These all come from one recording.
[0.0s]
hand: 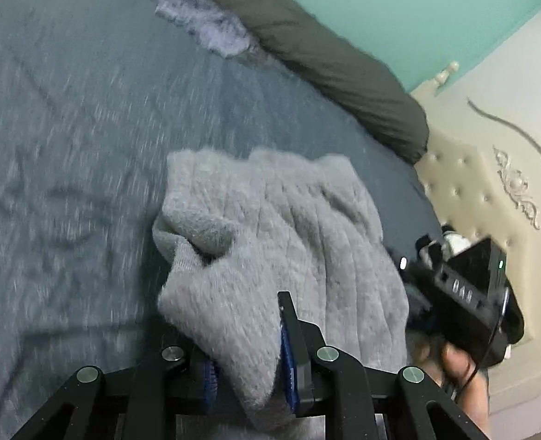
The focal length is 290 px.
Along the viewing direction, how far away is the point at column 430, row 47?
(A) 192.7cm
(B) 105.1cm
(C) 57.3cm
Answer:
(B)
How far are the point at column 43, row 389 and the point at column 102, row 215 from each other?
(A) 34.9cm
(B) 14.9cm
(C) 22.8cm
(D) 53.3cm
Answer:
(B)
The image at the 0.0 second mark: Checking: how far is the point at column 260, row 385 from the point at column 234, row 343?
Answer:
1.6cm
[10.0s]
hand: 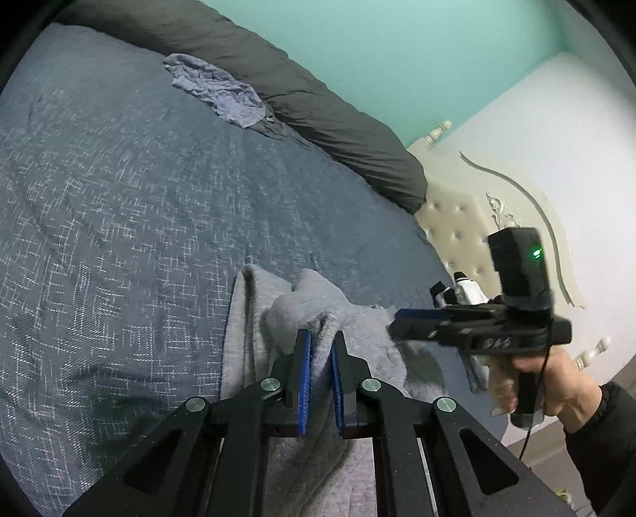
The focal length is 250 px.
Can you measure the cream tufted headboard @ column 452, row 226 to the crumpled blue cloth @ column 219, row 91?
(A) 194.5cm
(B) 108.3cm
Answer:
(B)
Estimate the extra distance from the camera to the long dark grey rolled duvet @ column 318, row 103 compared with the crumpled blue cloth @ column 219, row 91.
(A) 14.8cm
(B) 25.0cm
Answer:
(B)
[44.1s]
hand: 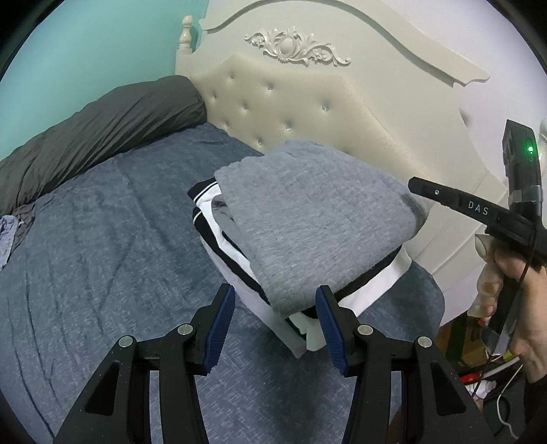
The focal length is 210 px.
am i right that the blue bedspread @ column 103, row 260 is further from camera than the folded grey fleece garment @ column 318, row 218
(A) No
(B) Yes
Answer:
(B)
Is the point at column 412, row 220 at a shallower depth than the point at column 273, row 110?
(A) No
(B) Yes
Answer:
(B)
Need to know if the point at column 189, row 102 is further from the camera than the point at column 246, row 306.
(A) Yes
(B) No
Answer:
(A)
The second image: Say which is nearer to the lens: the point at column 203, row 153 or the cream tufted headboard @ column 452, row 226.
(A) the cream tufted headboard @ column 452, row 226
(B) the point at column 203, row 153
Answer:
(B)
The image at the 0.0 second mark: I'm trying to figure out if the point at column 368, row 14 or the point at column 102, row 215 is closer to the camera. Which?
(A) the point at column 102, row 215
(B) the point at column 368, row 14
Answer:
(A)
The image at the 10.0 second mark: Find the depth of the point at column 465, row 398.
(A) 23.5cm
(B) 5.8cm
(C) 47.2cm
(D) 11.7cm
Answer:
(C)
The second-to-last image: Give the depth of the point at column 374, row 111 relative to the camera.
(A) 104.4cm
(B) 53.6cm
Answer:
(A)
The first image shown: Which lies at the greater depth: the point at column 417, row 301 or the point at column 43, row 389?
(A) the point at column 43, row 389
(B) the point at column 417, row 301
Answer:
(B)
